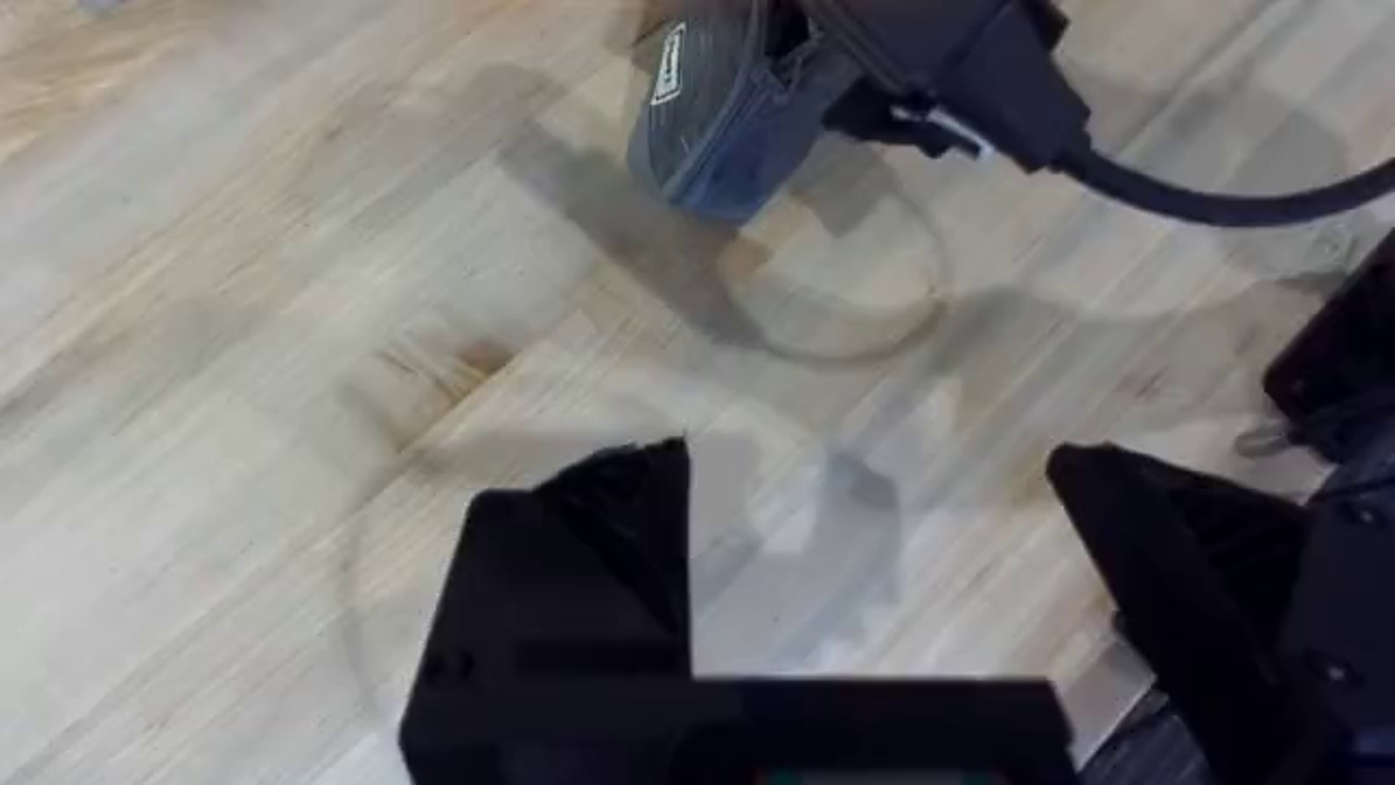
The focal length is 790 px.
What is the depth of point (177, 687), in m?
0.361
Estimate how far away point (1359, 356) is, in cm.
46.1
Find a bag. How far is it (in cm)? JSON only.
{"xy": [753, 75], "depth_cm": 34.7}
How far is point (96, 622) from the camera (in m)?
0.360
